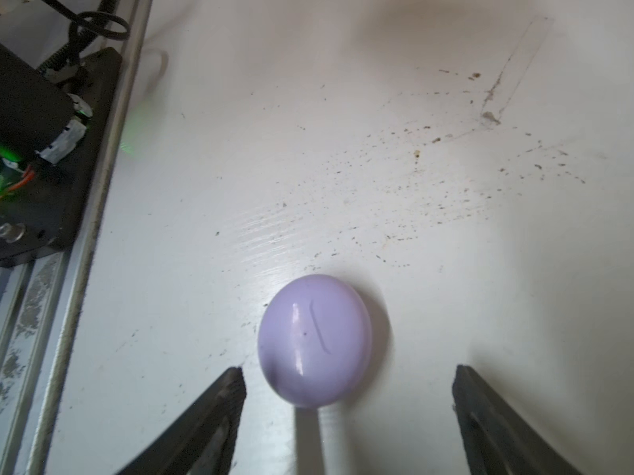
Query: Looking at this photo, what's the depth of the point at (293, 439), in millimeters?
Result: 115 mm
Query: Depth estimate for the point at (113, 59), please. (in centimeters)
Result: 27.5 cm
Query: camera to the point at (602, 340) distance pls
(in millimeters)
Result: 90 mm
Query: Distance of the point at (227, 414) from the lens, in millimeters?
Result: 92 mm
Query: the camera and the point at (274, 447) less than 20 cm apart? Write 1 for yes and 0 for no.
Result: 1
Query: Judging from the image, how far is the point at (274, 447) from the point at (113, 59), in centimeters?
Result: 33.7 cm
